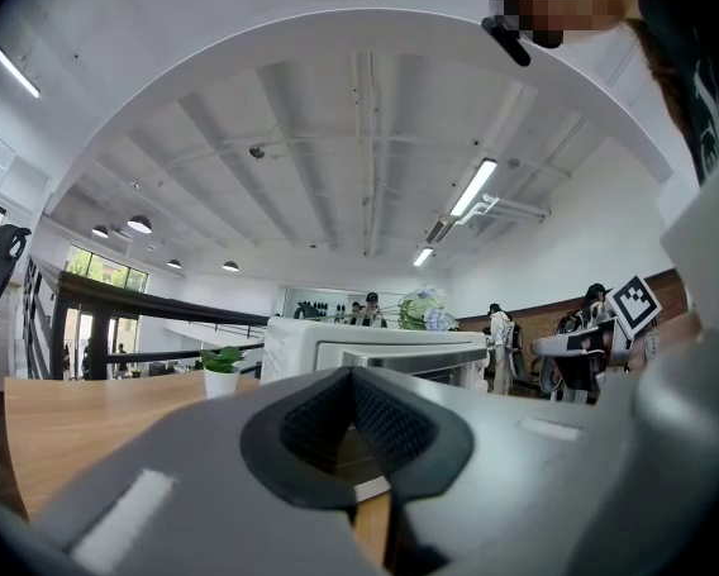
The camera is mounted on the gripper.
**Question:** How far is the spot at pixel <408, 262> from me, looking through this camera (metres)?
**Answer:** 6.33 m.

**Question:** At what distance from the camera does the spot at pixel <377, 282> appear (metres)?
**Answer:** Looks like 6.22 m.

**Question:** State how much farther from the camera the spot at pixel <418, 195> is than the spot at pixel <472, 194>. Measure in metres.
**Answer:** 1.09 m farther.

